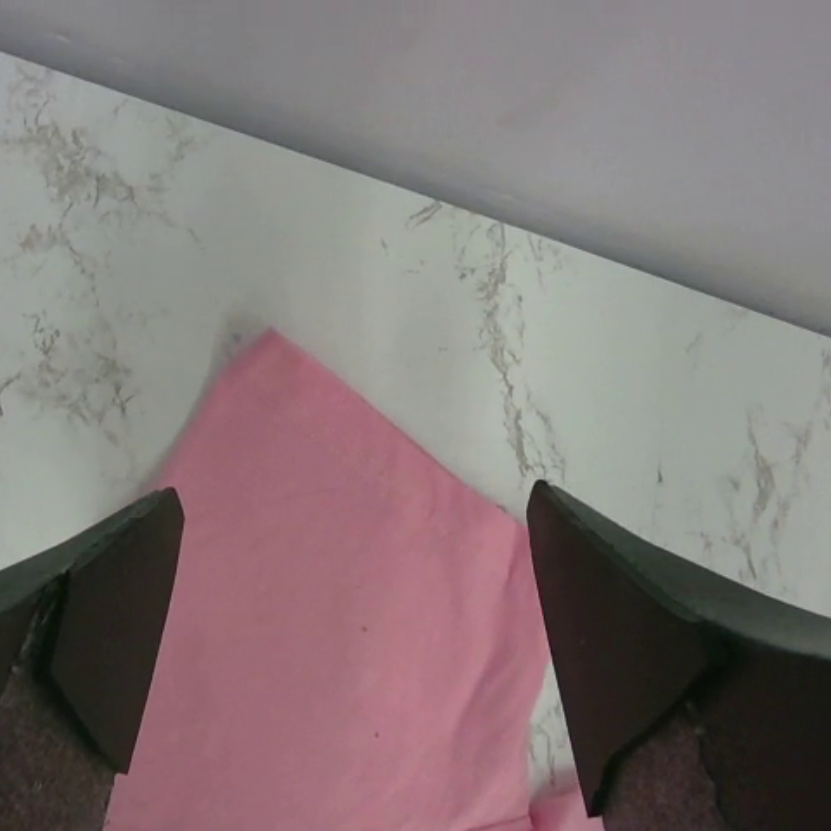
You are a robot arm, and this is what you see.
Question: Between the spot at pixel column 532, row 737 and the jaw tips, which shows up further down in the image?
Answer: the spot at pixel column 532, row 737

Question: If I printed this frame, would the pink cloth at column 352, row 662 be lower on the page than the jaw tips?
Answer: yes

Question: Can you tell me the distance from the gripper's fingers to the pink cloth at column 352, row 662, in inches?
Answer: 4.8

